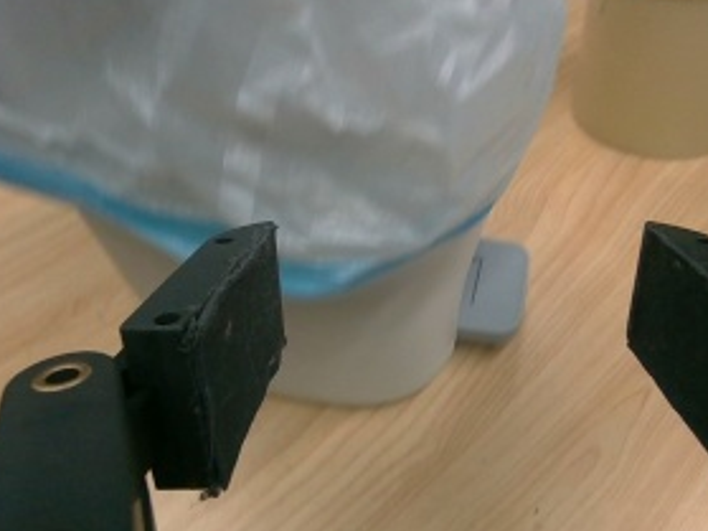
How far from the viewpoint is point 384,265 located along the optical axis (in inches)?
6.84

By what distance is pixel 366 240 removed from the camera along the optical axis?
0.17 metres

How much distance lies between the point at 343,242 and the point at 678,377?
0.331ft

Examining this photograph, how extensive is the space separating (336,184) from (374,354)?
11.8cm

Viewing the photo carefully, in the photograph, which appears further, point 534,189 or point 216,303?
point 534,189

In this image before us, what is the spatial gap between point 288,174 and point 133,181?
4.7 centimetres

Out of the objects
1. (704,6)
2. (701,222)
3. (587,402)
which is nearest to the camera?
(587,402)

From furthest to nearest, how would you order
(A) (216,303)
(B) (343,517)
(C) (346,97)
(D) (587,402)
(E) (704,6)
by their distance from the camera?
(E) (704,6)
(D) (587,402)
(B) (343,517)
(C) (346,97)
(A) (216,303)

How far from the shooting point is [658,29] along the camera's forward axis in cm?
34.0

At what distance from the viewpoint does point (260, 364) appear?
9.7 cm

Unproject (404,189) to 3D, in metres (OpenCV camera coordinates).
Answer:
(0.015, -0.021, 0.156)

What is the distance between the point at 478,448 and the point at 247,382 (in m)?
0.21

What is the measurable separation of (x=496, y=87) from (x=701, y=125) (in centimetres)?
32.9

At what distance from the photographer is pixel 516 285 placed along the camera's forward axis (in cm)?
30.2

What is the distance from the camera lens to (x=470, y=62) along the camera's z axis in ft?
0.45

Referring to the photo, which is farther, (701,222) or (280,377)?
(701,222)

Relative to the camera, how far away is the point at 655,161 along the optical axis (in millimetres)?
406

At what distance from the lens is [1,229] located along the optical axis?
428 millimetres

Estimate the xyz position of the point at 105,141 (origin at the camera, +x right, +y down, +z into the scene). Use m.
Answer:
(-0.068, -0.034, 0.162)

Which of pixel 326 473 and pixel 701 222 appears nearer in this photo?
pixel 326 473

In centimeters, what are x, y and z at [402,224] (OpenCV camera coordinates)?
(1.5, -1.2, 16.3)

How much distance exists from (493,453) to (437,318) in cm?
7.9

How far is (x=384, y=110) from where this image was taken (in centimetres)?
14.2
